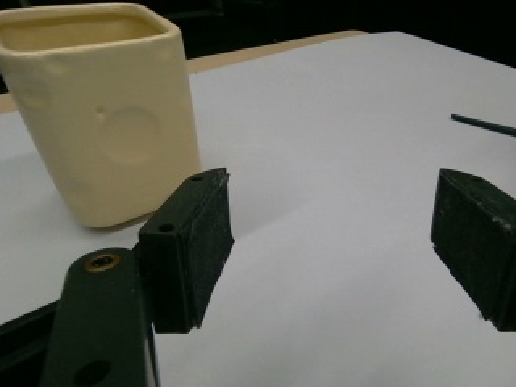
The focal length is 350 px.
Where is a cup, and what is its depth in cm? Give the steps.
Pixel: (95, 113)
Opposite edges: (29, 132), (186, 58)
Size in pixels = √((186 − 29)² + (132 − 58)²) = 174 px
Physical size ≈ 8.3 cm
Depth = focal length × physical size / size in pixels = 350 × 8.3 / 174 = 16.7 cm
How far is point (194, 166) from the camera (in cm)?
22.5
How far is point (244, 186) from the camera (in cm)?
25.6
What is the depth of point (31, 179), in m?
0.245
